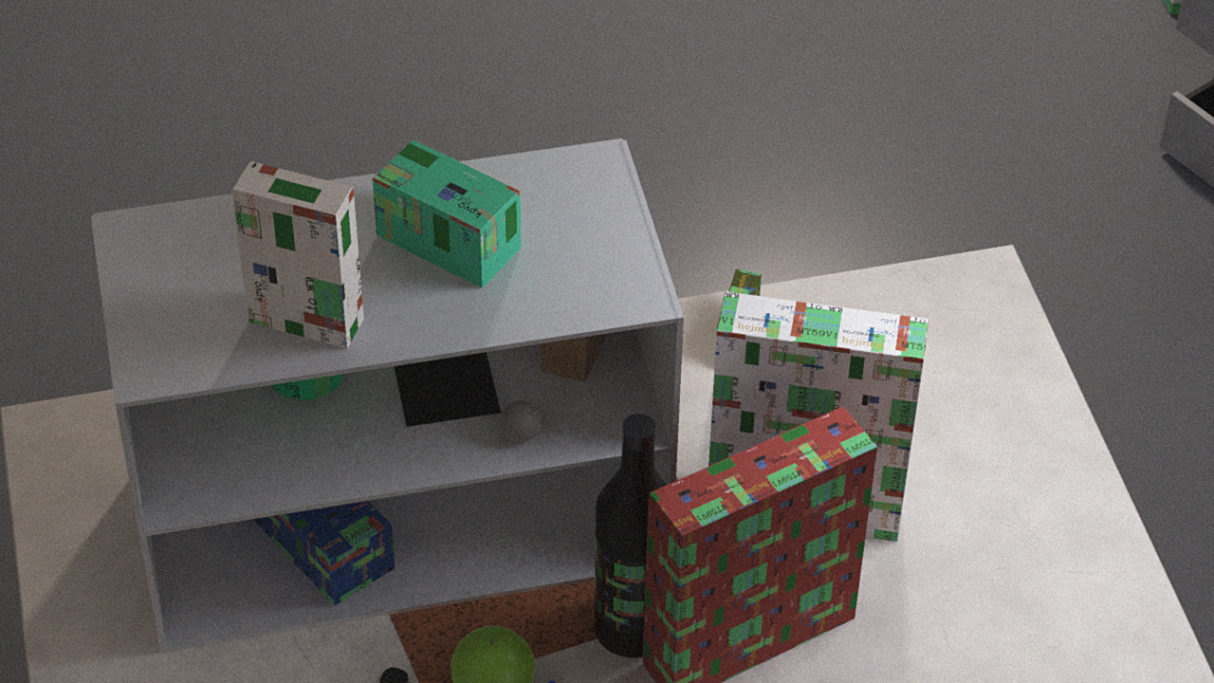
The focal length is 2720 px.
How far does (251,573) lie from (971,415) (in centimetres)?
77.0

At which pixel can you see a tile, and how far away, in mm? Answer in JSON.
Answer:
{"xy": [447, 389], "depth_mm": 2623}

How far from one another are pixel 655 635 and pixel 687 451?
0.992ft

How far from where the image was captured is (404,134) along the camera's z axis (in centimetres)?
406.5

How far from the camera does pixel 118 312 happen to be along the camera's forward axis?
2.443 metres

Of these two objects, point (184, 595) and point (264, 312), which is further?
point (184, 595)

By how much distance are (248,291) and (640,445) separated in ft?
1.232

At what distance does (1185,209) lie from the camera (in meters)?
3.977

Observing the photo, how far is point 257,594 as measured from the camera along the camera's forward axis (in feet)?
8.796

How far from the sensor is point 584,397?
262.1cm

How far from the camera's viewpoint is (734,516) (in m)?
2.436

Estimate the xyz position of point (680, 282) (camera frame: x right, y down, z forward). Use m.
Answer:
(0.105, -0.084, 3.864)

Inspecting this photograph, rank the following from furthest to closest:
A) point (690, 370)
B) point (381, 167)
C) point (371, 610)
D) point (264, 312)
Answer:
1. point (381, 167)
2. point (690, 370)
3. point (371, 610)
4. point (264, 312)

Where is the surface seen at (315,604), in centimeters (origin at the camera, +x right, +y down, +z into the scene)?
(-28.7, 25.9, 267.3)

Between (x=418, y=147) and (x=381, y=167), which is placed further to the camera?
(x=381, y=167)

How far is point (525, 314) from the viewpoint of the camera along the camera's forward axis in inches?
96.37

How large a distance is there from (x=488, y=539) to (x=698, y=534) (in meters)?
0.368

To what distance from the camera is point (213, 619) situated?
8.725 ft
